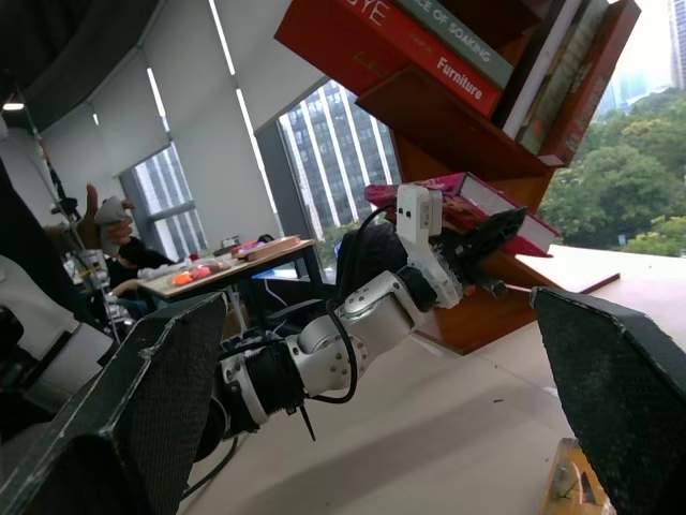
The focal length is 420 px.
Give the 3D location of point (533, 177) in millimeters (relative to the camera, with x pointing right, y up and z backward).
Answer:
(209, 86, -447)

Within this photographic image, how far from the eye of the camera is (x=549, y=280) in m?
0.569

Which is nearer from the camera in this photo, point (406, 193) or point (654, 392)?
point (654, 392)

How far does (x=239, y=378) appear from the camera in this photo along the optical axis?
343 mm

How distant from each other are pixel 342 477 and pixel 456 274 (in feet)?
0.681

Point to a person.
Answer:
(113, 231)

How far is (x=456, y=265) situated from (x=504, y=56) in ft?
0.699

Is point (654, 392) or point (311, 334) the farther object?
point (311, 334)

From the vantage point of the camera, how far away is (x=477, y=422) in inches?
15.00

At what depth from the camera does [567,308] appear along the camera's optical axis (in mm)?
86

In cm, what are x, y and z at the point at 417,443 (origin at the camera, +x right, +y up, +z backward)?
(7.3, -16.8, -38.2)

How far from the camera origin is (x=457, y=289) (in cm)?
38.1

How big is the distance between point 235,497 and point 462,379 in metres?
0.258

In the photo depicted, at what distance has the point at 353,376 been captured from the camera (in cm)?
35.5

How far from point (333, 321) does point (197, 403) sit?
0.942 ft

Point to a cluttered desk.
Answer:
[230, 268]

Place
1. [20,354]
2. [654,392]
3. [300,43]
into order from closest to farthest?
[654,392]
[20,354]
[300,43]

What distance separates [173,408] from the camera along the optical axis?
0.072 m

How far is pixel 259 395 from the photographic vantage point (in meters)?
0.345
